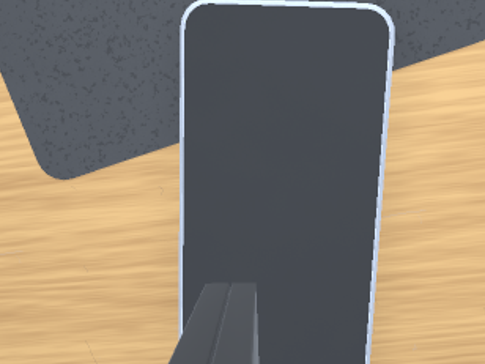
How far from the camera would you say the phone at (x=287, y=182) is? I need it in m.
The depth is 0.222 m.

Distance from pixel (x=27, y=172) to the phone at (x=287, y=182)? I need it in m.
~0.106 m

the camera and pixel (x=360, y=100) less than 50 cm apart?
yep

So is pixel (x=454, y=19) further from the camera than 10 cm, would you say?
yep

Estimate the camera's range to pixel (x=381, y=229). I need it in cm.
Close to 22.9 cm.

